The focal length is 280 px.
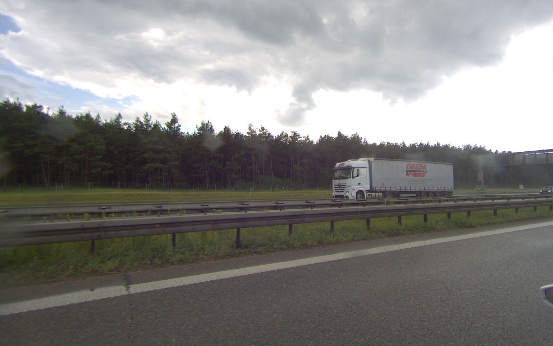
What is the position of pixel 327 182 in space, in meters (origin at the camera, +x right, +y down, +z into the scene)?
(10.92, 1.60, 63.19)

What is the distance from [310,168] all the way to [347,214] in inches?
2415

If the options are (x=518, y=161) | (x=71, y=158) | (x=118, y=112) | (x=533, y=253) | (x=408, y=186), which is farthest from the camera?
(x=518, y=161)

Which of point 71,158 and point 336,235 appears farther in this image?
point 71,158

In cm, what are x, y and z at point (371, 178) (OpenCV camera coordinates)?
(871, 26, 2660)

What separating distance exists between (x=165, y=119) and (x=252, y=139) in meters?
16.6

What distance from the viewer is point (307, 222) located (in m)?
8.42

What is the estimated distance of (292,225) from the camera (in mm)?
7371

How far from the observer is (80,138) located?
41495mm

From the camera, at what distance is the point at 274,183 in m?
57.4

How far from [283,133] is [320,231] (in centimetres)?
5482

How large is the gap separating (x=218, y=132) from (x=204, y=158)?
9.54 meters

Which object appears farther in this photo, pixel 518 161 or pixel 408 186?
pixel 518 161

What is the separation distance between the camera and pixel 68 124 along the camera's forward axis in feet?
139

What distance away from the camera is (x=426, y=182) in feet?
102

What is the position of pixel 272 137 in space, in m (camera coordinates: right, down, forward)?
(-1.32, -7.60, 59.40)

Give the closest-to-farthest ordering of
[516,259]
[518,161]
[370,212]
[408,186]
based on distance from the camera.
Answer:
[516,259] → [370,212] → [408,186] → [518,161]

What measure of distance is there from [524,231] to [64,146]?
51605 mm

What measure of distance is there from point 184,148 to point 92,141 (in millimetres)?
16175

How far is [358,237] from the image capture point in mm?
6892

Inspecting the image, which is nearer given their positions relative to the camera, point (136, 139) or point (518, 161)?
point (136, 139)

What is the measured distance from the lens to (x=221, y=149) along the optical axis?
58177 mm

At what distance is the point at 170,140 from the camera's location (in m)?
53.7
